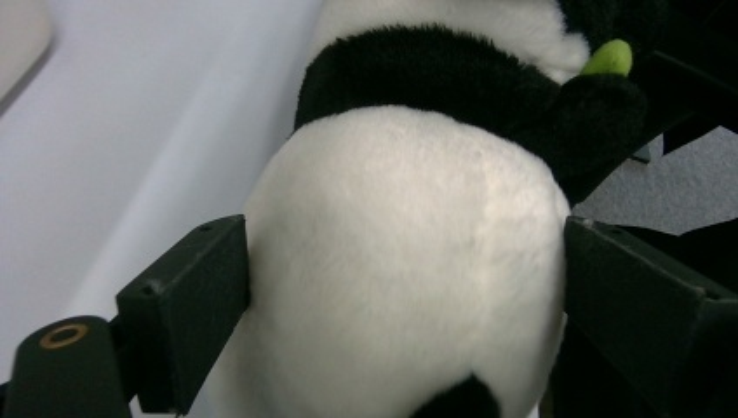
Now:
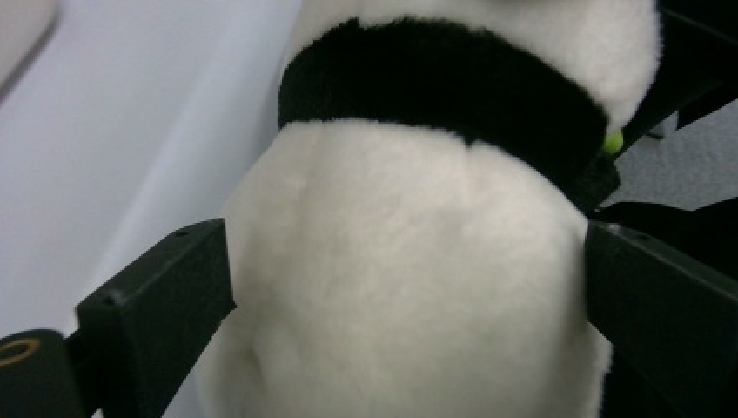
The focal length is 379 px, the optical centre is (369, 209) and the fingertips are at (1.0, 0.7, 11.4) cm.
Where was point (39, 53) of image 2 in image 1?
[39, 69]
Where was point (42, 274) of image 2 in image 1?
[36, 282]
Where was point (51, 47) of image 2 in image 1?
[51, 64]
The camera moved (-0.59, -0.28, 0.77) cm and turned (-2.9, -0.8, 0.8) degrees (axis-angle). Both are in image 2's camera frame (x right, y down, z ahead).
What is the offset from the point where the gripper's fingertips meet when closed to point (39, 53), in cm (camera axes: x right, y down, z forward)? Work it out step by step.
Match in image 1: (39, 69)
Lens distortion: small
With the camera's turn undone = (39, 69) rotated by (2.9, 0.8, -0.8) degrees = (40, 53)
Parallax in x = 40 - 39 = 1 px, too small to triangulate
Estimated depth ≈ 21.5 cm
Right of the camera ≈ -18.9 cm
Down from the camera ≈ -8.9 cm
Offset = (right, down, depth) - fingertips = (-18.9, -8.9, 21.5) - (1.0, 0.7, 11.4) = (-19.9, -9.6, 10.1) cm
If I closed now, would that point be between the fingertips? no
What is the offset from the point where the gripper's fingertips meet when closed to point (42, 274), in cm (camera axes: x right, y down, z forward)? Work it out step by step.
Match in image 1: (36, 282)
Lens distortion: small
With the camera's turn undone = (36, 282) rotated by (2.9, 0.8, -0.8) degrees = (49, 266)
Parallax in y = 266 - 274 = -8 px, too small to triangulate
Estimated depth ≈ 17.4 cm
Right of the camera ≈ -15.2 cm
Down from the camera ≈ 3.0 cm
Offset = (right, down, depth) - fingertips = (-15.2, 3.0, 17.4) - (1.0, 0.7, 11.4) = (-16.2, 2.3, 6.0) cm
If I closed now, would that point be between the fingertips? no
